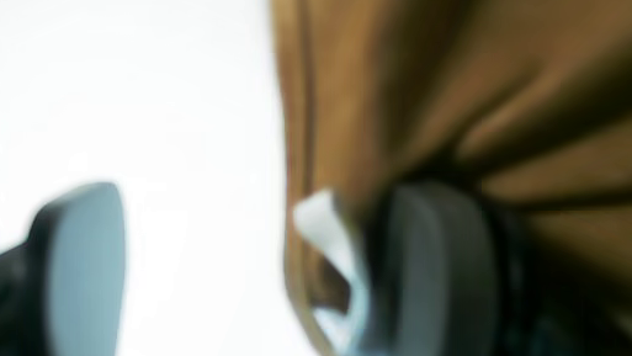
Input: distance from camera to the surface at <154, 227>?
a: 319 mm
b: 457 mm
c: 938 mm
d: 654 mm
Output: a
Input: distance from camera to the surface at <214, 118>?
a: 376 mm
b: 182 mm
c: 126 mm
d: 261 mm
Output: d
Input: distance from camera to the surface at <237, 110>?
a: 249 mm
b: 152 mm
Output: a
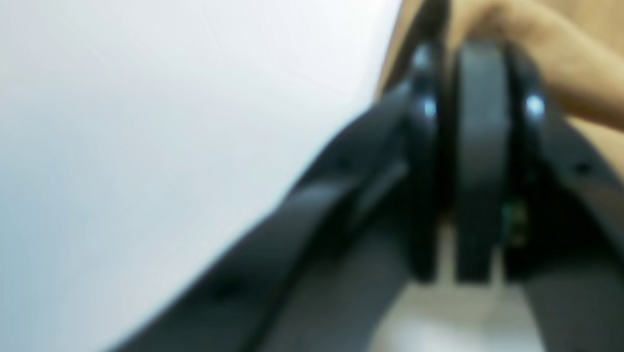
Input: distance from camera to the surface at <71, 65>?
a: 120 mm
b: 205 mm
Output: b
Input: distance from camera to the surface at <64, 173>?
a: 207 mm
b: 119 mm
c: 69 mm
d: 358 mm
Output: a
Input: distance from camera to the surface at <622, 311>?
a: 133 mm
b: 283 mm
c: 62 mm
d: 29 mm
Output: c
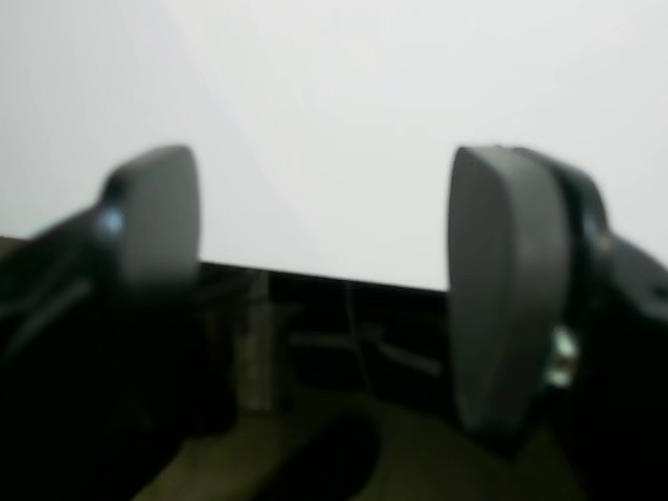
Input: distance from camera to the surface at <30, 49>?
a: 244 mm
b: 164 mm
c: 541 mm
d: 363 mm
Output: a
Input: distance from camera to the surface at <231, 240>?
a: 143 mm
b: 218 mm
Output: b
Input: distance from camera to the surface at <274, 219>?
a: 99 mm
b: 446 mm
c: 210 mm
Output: c
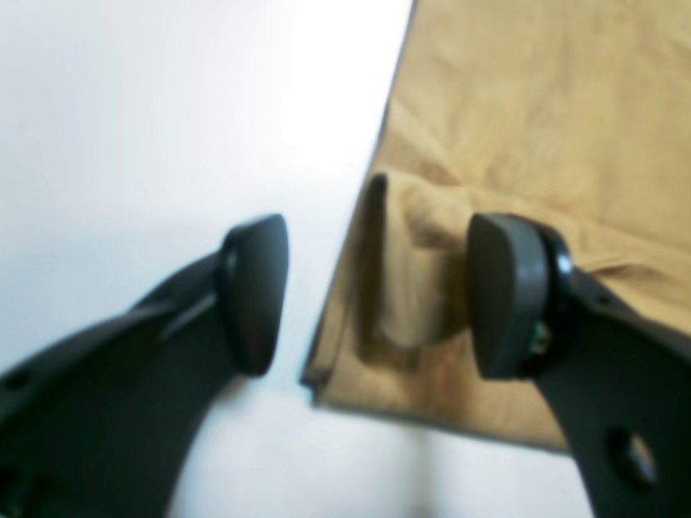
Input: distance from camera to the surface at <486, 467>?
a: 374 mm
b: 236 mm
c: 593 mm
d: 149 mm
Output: d
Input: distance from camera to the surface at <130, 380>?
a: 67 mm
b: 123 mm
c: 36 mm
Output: a
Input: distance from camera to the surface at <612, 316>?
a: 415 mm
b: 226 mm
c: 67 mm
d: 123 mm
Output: c
